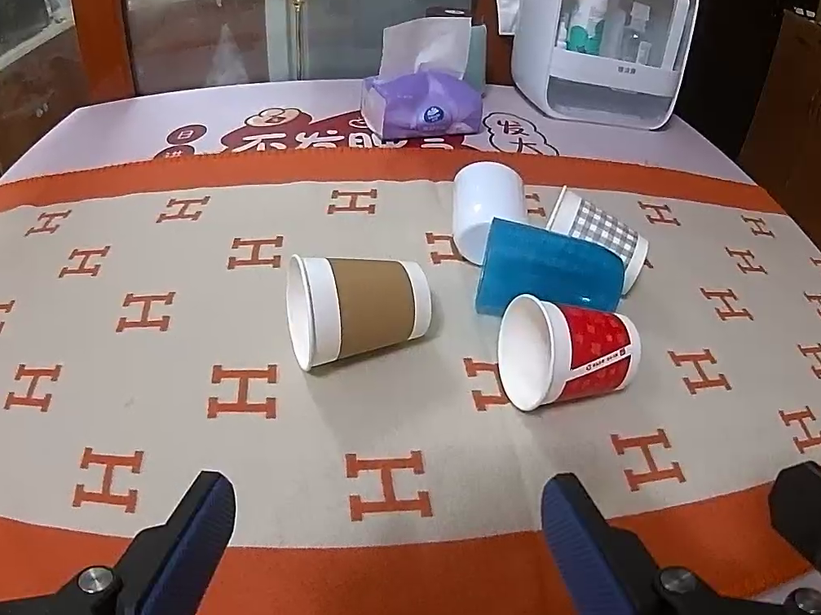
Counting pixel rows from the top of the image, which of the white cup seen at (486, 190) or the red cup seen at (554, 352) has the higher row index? the red cup
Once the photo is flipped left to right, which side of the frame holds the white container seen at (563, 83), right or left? left
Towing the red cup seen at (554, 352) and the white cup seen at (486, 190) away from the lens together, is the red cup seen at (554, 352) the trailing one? yes
